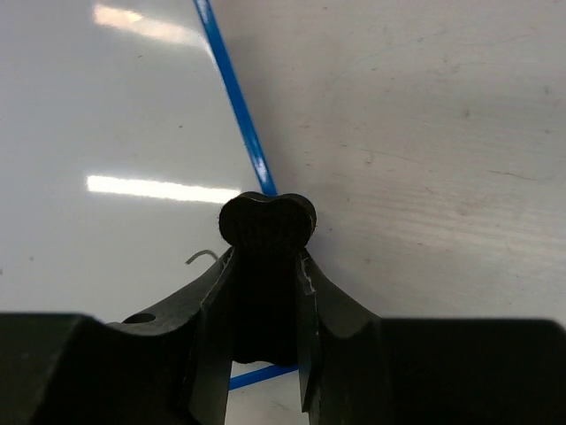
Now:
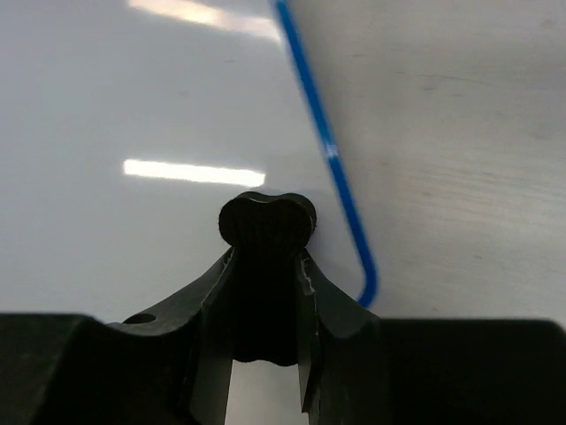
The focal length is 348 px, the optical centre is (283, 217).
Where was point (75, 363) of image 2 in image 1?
on the gripper
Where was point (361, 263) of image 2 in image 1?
hidden
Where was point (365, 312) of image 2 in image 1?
on the gripper
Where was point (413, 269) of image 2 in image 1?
hidden
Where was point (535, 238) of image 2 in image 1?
[479, 314]
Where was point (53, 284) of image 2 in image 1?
hidden
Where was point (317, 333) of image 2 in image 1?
on the gripper
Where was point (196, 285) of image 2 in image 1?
on the gripper
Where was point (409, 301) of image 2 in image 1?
hidden
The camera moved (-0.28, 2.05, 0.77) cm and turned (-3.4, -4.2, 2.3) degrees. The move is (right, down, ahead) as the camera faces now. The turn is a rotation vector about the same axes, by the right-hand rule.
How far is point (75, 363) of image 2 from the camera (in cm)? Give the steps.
Match in image 1: it moves with the camera, so can't triangulate
Depth by eye ≈ 3.4 cm
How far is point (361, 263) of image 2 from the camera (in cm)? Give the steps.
Match in image 1: hidden, so can't triangulate
Depth by eye ≈ 16.3 cm
